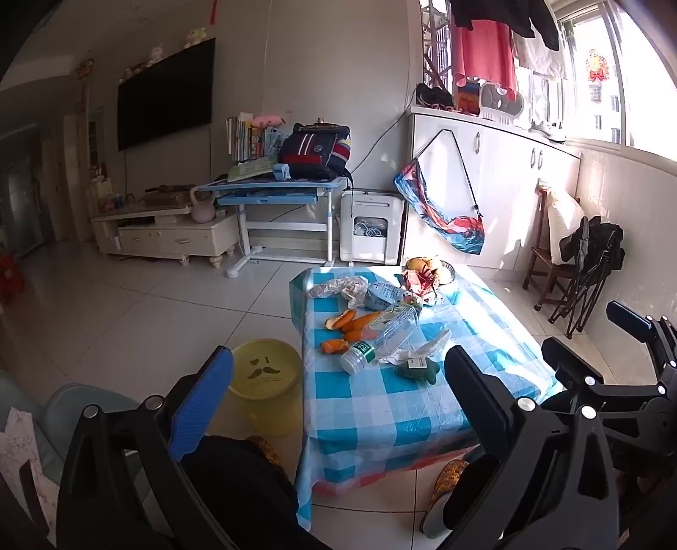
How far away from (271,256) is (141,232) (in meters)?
1.126

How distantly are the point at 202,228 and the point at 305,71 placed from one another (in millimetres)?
1235

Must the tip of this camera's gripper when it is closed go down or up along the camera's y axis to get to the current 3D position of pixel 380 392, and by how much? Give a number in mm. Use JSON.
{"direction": "down", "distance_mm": 156}

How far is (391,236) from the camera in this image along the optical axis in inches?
60.60

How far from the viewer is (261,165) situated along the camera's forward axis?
1379 mm

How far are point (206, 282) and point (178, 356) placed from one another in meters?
0.637

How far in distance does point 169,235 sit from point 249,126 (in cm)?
95.2

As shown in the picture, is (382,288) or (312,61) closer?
(382,288)

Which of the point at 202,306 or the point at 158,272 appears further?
the point at 158,272

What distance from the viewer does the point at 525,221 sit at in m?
1.324

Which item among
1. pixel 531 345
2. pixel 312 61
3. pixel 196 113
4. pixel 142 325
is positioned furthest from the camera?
pixel 196 113

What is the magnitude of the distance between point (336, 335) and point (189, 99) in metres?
2.011

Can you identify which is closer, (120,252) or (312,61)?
(312,61)

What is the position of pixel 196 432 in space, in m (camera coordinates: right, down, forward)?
(-0.051, 0.057, 0.072)

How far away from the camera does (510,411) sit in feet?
0.207

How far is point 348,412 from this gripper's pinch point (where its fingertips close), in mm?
285

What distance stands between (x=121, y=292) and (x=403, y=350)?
1879 millimetres

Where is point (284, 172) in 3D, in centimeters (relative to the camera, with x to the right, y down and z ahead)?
(-25.5, -49.4, 117.8)

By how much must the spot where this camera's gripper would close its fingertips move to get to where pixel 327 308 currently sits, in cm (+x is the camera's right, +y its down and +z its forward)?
(-2.1, 4.1, 46.2)

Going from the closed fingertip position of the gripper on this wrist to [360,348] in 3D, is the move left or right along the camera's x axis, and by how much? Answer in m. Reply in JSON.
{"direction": "right", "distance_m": 0.039}

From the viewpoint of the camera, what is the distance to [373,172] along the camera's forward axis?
1602mm

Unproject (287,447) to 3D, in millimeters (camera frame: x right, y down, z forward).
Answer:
(-150, 528, 662)

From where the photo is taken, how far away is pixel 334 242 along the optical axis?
1715 millimetres

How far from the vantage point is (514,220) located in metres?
1.338

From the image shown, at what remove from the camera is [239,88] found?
54.40 inches

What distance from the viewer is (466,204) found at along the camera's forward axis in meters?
1.353

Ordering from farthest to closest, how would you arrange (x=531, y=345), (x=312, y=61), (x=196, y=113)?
(x=196, y=113) > (x=312, y=61) > (x=531, y=345)
